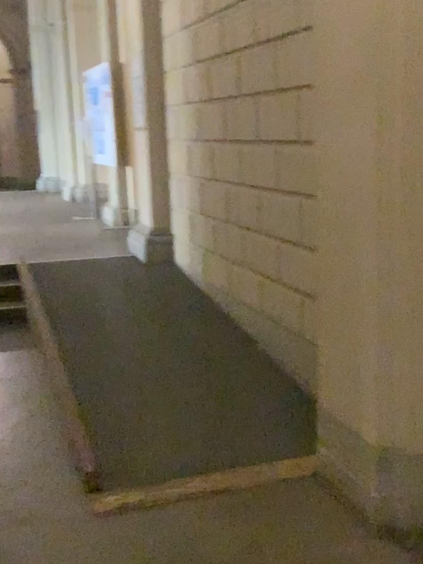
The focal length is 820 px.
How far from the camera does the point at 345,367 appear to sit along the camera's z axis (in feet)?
10.6

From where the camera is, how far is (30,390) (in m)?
4.90

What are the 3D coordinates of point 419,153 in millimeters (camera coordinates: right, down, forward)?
(733, -453, 2853)

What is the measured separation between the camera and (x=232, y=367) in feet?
15.8

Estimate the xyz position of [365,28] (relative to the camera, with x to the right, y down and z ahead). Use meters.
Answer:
(0.53, -0.88, 2.82)

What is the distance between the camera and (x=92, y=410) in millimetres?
4266

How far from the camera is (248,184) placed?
16.3ft

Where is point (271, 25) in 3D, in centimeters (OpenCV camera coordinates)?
(32, -135, 429)

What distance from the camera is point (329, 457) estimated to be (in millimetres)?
3436

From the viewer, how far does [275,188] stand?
449 centimetres

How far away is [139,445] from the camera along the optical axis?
3.90 meters

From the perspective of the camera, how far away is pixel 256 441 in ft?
12.9
